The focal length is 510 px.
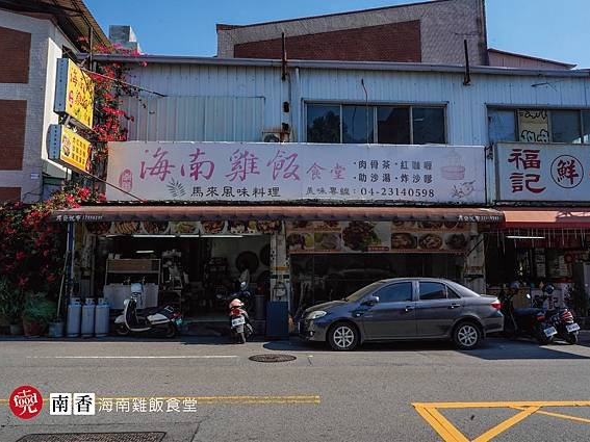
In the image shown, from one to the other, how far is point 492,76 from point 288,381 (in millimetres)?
13075

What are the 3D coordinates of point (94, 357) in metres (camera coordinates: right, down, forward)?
(-3.77, 2.56, 9.58)

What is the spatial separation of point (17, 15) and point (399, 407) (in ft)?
54.3

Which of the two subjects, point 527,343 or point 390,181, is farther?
point 390,181

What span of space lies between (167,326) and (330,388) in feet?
21.8

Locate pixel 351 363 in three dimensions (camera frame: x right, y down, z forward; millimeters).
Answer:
(991, 2514, 9019)

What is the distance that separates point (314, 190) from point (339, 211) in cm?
166

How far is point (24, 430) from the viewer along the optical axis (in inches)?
204

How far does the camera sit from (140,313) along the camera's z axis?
12.7 metres

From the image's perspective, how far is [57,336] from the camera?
12.6 m

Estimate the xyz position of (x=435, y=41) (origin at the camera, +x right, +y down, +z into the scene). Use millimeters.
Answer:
(7883, -10102, 28712)

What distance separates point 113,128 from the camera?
1507 cm

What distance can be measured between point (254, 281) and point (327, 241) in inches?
177

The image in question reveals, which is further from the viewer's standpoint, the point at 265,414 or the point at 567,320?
the point at 567,320

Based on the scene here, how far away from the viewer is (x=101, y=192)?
1467cm

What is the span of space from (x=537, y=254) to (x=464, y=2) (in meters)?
18.5

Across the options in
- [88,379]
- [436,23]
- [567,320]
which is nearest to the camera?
[88,379]

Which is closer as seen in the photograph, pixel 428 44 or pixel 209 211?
pixel 209 211

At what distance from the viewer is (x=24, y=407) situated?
599 centimetres

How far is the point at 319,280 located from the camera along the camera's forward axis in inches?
603

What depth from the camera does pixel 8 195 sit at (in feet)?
50.2

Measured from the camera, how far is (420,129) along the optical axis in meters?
16.2

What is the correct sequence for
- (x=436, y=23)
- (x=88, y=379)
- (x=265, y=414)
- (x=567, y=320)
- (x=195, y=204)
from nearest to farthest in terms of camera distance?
(x=265, y=414) → (x=88, y=379) → (x=567, y=320) → (x=195, y=204) → (x=436, y=23)
